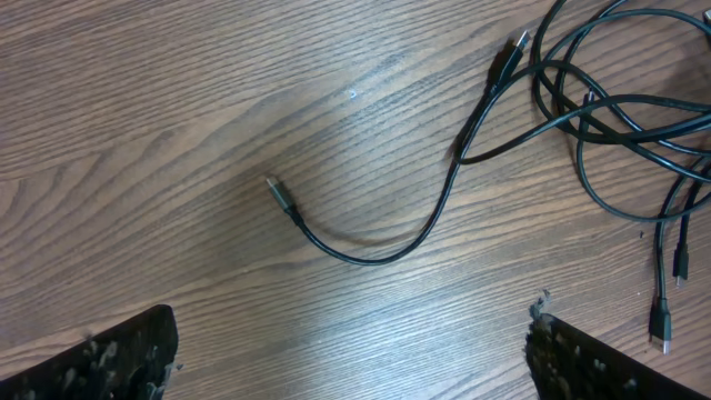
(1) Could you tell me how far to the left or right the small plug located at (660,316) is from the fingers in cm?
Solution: right by 27.6
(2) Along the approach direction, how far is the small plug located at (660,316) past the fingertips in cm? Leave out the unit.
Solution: 17.5
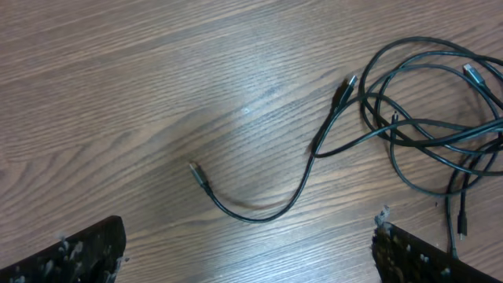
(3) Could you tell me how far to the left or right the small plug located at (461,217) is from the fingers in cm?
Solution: right by 27.4
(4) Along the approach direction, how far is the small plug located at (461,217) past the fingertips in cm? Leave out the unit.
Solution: 18.3
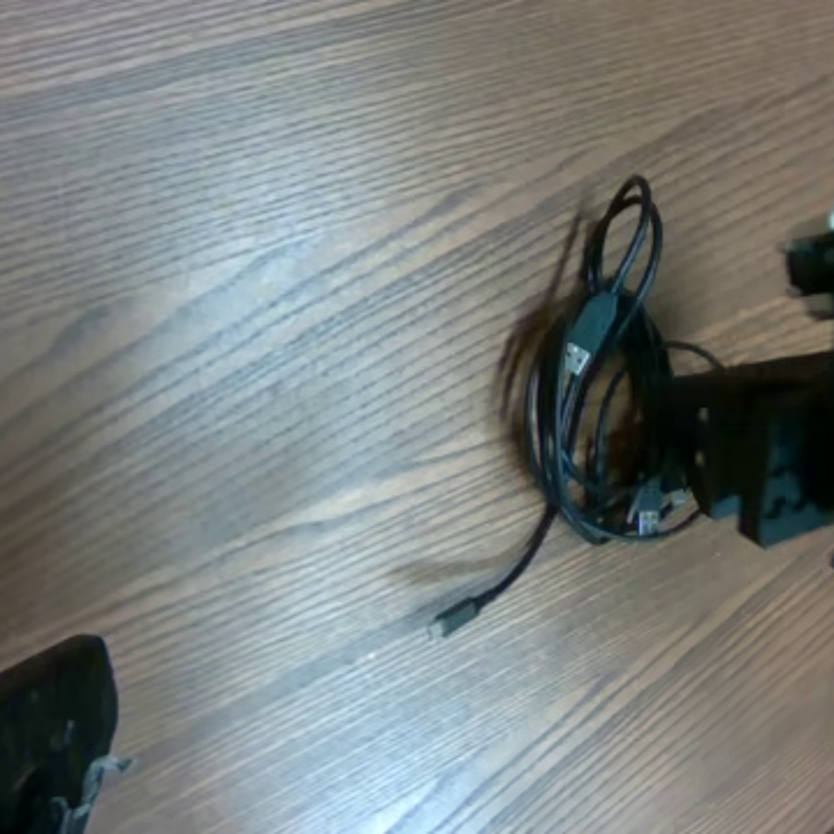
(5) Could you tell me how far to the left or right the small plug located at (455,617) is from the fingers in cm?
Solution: left by 1.9
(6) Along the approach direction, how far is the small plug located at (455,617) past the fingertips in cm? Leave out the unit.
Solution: 24.0
